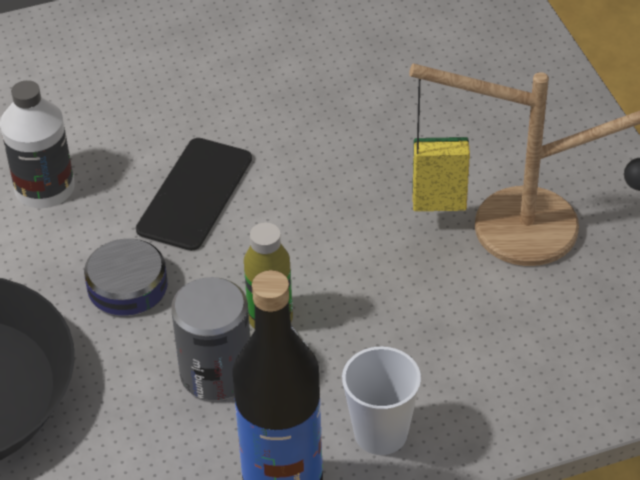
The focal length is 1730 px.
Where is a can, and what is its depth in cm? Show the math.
Location: (209, 335)
Edge pixels: (206, 277), (217, 399)
Apparent span = √((217 − 206)² + (399 − 277)²) = 122 px
Actual span ≈ 12.6 cm
Distance from the camera = focal length × actual span ÷ apparent span = 1730 × 12.6 ÷ 122 = 178.7 cm
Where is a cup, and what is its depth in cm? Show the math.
Location: (381, 387)
Edge pixels: (374, 347), (397, 450)
Apparent span = √((397 − 374)² + (450 − 347)²) = 106 px
Actual span ≈ 10.5 cm
Distance from the camera = focal length × actual span ÷ apparent span = 1730 × 10.5 ÷ 106 = 171.4 cm
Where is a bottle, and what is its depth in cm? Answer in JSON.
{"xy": [36, 148], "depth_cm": 184.7}
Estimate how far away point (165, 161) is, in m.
1.959
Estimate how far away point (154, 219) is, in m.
1.888
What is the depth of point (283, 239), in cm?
187.5
